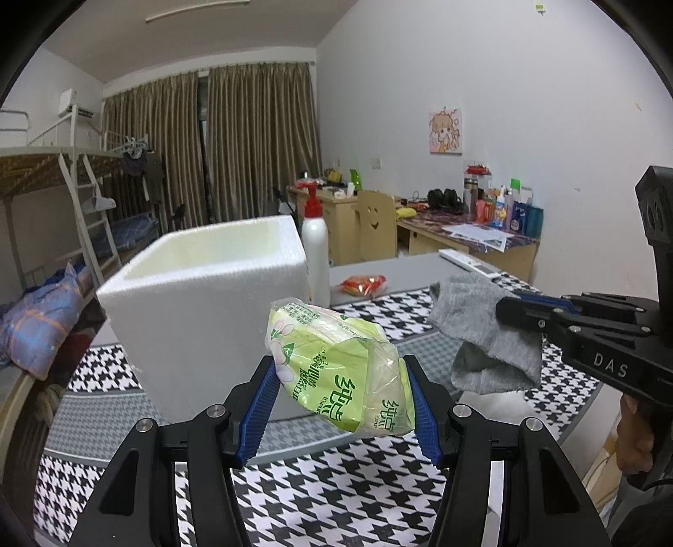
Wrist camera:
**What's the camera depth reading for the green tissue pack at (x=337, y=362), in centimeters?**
about 9.8 centimetres

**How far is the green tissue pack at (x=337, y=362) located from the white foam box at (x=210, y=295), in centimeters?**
about 10.7 centimetres

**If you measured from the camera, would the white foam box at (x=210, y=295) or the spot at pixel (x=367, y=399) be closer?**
the spot at pixel (x=367, y=399)

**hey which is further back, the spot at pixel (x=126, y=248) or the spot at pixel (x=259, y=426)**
the spot at pixel (x=126, y=248)

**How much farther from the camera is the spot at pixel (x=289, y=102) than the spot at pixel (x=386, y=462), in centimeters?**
about 279.0 centimetres

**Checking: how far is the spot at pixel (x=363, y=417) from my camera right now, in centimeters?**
about 8.5 centimetres

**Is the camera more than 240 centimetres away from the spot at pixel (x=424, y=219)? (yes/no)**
no

